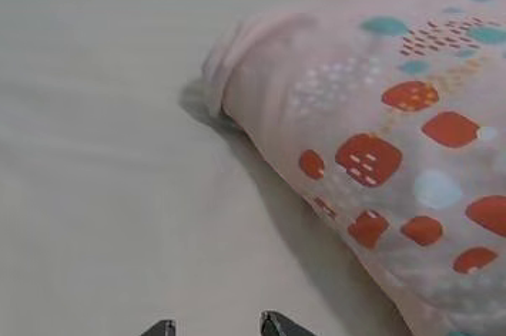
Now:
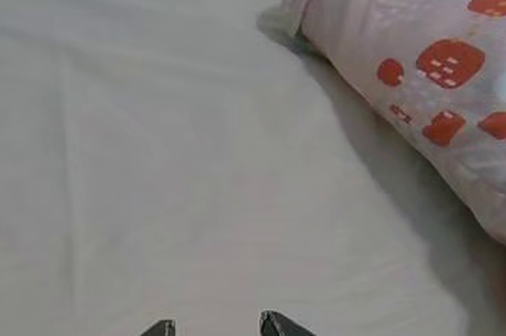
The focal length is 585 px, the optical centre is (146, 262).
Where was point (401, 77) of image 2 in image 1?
[322, 171]
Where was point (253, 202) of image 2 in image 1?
[178, 314]
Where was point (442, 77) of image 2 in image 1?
[362, 174]
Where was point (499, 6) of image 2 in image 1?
[411, 100]
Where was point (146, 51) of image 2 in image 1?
[63, 140]
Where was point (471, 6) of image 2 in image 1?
[384, 98]
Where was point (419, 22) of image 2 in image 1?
[336, 112]
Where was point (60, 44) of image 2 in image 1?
out of view
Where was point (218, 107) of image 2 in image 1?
[140, 201]
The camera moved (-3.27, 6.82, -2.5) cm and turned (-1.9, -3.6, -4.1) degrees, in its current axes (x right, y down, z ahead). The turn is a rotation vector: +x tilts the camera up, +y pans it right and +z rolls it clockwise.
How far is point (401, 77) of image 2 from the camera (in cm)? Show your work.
Match in image 1: (322, 171)
Lens distortion: small
With the camera's turn undone = (322, 171) rotated by (1.9, 3.6, 4.1) degrees = (371, 163)
Disparity in y = 163 - 77 = 86 px
Pixels from centre = 163 - 262 = -99 px
Depth = (focal length * move down - pixels from centre * move ahead) / disparity = (585 * 6.82 - (-99) * (-2.5)) / 86 = (3989.7 - 247.5) / 86 = 3742.2 / 86 = 43.5 cm
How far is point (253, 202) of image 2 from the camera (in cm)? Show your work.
Match in image 1: (178, 314)
Lens distortion: small
With the camera's turn undone = (178, 314) rotated by (1.9, 3.6, 4.1) degrees = (212, 298)
Disparity in y = 298 - 202 = 96 px
Pixels from centre = 298 - 262 = 36 px
Depth = (focal length * move down - pixels from centre * move ahead) / disparity = (585 * 6.82 - 36 * (-2.5)) / 96 = (3989.7 - (-90)) / 96 = 4079.7 / 96 = 42.5 cm
